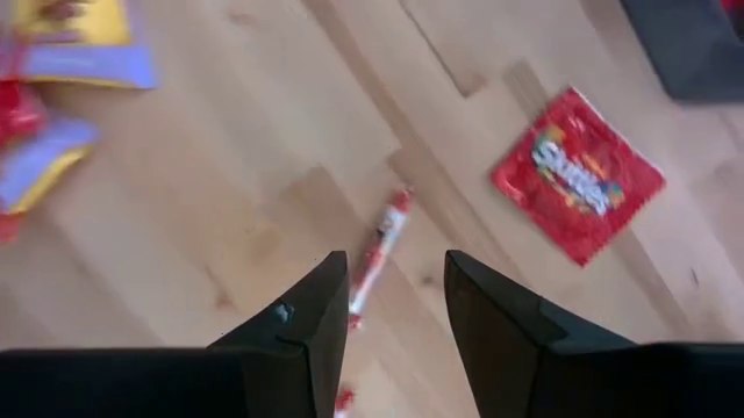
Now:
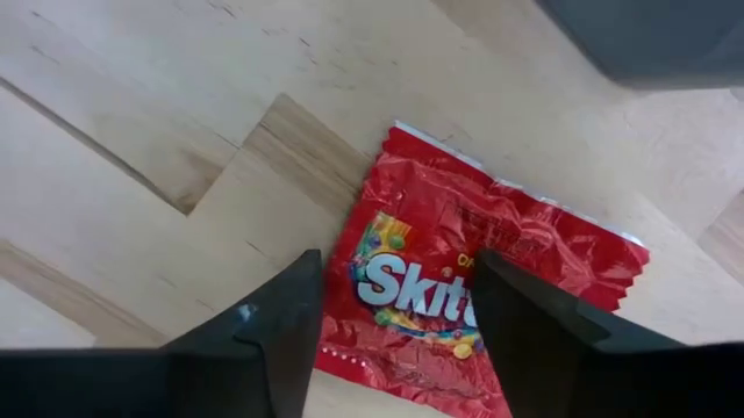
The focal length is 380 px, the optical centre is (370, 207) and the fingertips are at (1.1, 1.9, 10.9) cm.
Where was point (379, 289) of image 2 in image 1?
[543, 157]
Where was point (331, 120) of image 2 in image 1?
[543, 77]
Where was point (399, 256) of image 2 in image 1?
[556, 145]
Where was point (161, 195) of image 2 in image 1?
[453, 80]
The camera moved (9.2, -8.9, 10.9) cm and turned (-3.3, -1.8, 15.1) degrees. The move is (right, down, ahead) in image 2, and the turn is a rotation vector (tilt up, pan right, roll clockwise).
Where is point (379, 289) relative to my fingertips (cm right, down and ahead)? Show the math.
Same point in image 1: (543, 157)
Lens distortion: small
Corrected for the turn = (543, 157) rotated by (3.3, 1.8, -15.1) degrees = (537, 88)
Disparity in y = 88 - 289 = -201 px
Pixels from centre = 88 - 207 = -119 px
Depth = (focal length · move down - pixels from centre · move ahead) / disparity = (380 · (-8.9) - (-119) · 10.9) / (-201) = (-3382 - (-1297.1)) / (-201) = -2084.9 / (-201) = 10.4 cm
Right of the camera = (x - centre x) · depth / focal length = (379 - 370) · 10.4 / 380 = 0.2 cm
Down from the camera = (y - centre y) · depth / focal length = (289 - 207) · 10.4 / 380 = 2.2 cm
Offset = (right, down, depth) - fingertips = (0.2, 2.2, 10.4) - (1.1, 1.9, 10.9) = (-0.9, 0.3, -0.5) cm
Would closing now pinch that exact spot? yes
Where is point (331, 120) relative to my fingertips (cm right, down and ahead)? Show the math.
Same point in image 1: (543, 77)
Lens distortion: small
Corrected for the turn = (543, 77) rotated by (3.3, 1.8, -15.1) degrees = (517, 6)
Disparity in x = 517 - 331 = 186 px
Pixels from centre = 517 - 370 = 147 px
Depth = (focal length · move right - pixels from centre · move ahead) / disparity = (380 · 9.2 - 147 · 10.9) / 186 = (3496 - 1602.3) / 186 = 1893.7 / 186 = 10.2 cm
Right of the camera = (x - centre x) · depth / focal length = (331 - 370) · 10.2 / 380 = -1.0 cm
Down from the camera = (y - centre y) · depth / focal length = (120 - 207) · 10.2 / 380 = -2.3 cm
Offset = (right, down, depth) - fingertips = (-1.0, -2.3, 10.2) - (1.1, 1.9, 10.9) = (-2.1, -4.2, -0.7) cm
Would closing now pinch that exact spot? no
